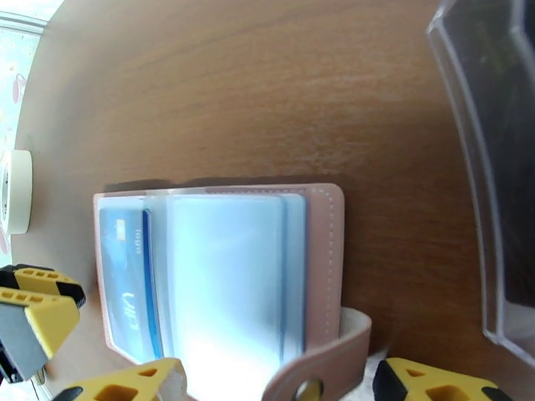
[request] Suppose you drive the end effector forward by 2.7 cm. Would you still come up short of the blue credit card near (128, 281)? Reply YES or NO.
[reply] YES
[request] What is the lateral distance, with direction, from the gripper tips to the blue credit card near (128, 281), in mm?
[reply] 89 mm to the left to line up with the blue credit card near (128, 281).
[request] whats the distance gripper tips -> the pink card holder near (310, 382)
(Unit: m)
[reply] About 0.015 m straight-line.
